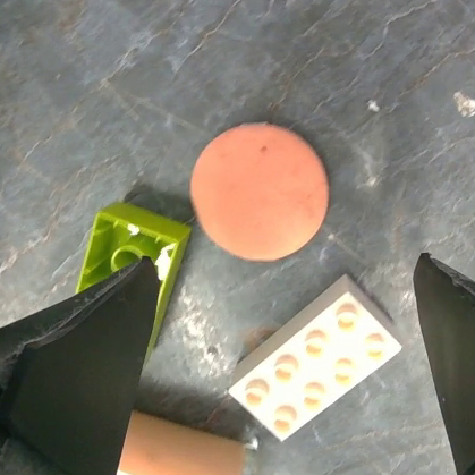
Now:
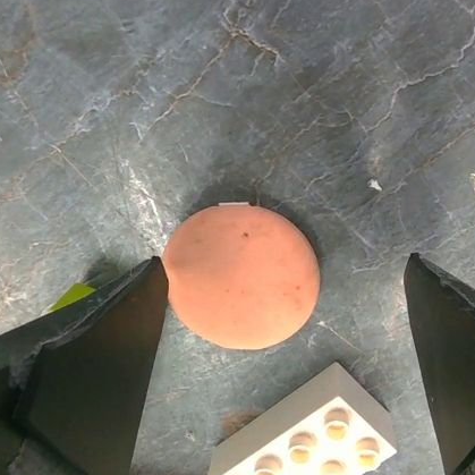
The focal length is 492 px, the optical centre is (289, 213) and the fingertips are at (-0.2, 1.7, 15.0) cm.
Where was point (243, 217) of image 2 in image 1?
[261, 134]
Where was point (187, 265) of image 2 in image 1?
[213, 180]
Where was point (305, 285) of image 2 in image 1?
[315, 194]
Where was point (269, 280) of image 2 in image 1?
[284, 190]
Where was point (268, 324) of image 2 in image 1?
[283, 233]
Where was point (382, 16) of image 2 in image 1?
out of view
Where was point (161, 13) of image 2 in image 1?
out of view
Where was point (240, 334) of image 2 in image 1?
[259, 244]
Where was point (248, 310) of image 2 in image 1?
[266, 219]
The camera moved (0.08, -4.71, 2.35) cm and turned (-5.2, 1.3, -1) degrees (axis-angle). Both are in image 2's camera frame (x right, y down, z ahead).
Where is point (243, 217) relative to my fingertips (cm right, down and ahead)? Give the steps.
Same point in image 1: (261, 134)
Lens distortion: small
With the camera's turn undone = (261, 134) rotated by (5.2, -1.3, 1) degrees = (251, 87)
Disparity in y = 87 - 217 = -130 px
Pixels from centre = 87 - 213 = -126 px
Depth = (focal length · move down - pixels from centre · move ahead) / disparity = (492 · (-4.71) - (-126) · 2.35) / (-130) = (-2317.32 - (-296.1)) / (-130) = -2021.22 / (-130) = 15.5 cm
Right of the camera = (x - centre x) · depth / focal length = (243 - 289) · 15.5 / 492 = -1.4 cm
Down from the camera = (y - centre y) · depth / focal length = (217 - 213) · 15.5 / 492 = 0.1 cm
From the fingertips = (right, down, depth) - fingertips = (-1.4, 0.1, 15.5) - (-0.2, 1.7, 15.0) = (-1.2, -1.6, 0.5) cm
Between the fingers? no
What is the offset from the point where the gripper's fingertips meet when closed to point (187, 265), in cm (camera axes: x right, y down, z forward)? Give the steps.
Same point in image 1: (213, 180)
Lens distortion: small
With the camera's turn undone = (213, 180) rotated by (5.2, -1.3, 1) degrees = (202, 133)
Disparity in y = 133 - 265 = -132 px
Pixels from centre = 133 - 213 = -80 px
Depth = (focal length · move down - pixels from centre · move ahead) / disparity = (492 · (-4.71) - (-80) · 2.35) / (-132) = (-2317.32 - (-188)) / (-132) = -2129.32 / (-132) = 16.1 cm
Right of the camera = (x - centre x) · depth / focal length = (187 - 289) · 16.1 / 492 = -3.3 cm
Down from the camera = (y - centre y) · depth / focal length = (265 - 213) · 16.1 / 492 = 1.7 cm
From the fingertips = (right, down, depth) - fingertips = (-3.3, 1.7, 16.1) - (-0.2, 1.7, 15.0) = (-3.1, 0.0, 1.1) cm
Between the fingers? maybe
